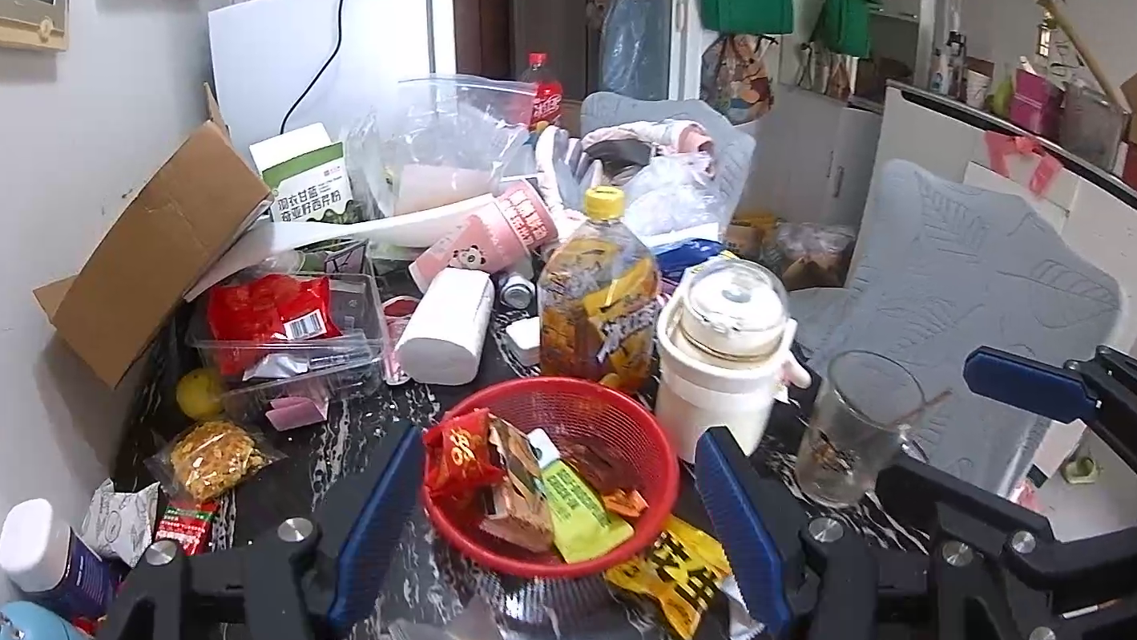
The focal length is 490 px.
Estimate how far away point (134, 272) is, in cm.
29.1
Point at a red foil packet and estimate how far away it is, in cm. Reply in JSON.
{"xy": [462, 455], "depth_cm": 30.0}
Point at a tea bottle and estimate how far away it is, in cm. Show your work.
Position in the image: (598, 306)
Opposite edges: (586, 379), (613, 186)
Size in pixels = √((613 − 586)² + (379 − 186)²) = 195 px
Physical size ≈ 15.6 cm
Depth = focal length × physical size ÷ size in pixels = 490 × 15.6 ÷ 195 = 39.2 cm
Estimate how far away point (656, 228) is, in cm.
59.3
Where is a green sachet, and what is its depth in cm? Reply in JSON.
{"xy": [578, 503], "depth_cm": 34.2}
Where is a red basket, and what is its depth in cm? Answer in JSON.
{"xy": [558, 467], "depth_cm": 37.3}
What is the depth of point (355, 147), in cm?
63.2
